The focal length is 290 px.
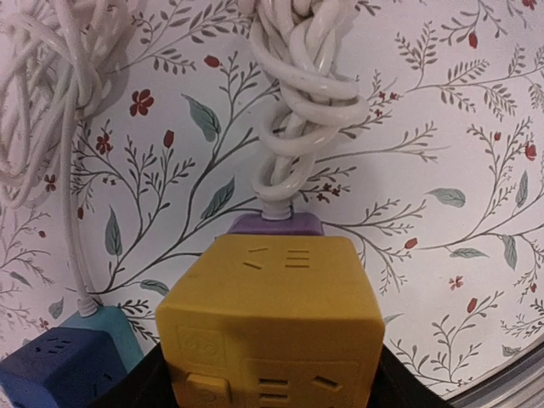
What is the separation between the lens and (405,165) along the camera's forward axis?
144 mm

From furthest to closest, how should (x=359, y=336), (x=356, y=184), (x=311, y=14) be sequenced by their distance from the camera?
(x=356, y=184), (x=311, y=14), (x=359, y=336)

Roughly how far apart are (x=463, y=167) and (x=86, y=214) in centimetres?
23.6

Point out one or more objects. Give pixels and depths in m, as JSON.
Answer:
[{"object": "yellow cube plug", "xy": [272, 323], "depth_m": 0.062}]

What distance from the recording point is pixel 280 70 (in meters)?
0.113

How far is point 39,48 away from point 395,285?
0.280 metres

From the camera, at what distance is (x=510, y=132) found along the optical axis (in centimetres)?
13.4

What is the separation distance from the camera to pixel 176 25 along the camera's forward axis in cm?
14.4

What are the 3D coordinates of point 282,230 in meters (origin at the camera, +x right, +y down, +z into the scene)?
(0.006, 0.015, 0.134)

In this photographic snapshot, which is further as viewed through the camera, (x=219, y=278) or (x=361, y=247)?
(x=361, y=247)

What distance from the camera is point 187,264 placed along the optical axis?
16.4 centimetres

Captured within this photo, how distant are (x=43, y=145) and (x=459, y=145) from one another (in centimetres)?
24.8

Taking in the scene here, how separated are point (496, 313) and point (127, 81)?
0.950 ft

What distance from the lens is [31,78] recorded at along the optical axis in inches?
5.16

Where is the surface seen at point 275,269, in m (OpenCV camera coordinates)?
(0.002, 0.021, 0.086)

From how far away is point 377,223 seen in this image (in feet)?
0.492

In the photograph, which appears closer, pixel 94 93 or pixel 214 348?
pixel 214 348

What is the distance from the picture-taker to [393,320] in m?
0.157
